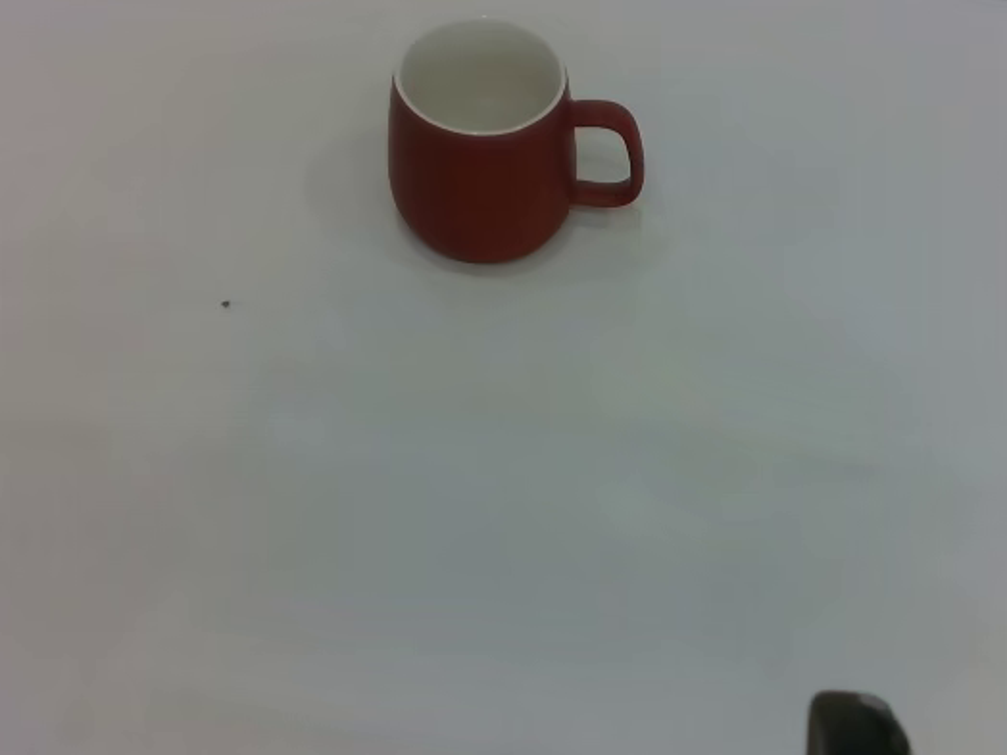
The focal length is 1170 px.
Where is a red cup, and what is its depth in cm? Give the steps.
Pixel: (487, 116)
Edge pixels: (447, 25), (552, 235)
Size in the image = sqrt((552 - 447)^2 + (235 - 25)^2) = 235 px
Real size ≈ 10.3 cm
Distance from the camera = focal length * real size / size in the image = 1170 * 10.3 / 235 = 51.3 cm
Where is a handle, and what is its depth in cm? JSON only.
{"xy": [606, 116], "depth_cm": 53.3}
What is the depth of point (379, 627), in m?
0.453
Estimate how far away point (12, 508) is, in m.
0.474
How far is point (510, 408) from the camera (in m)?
0.506
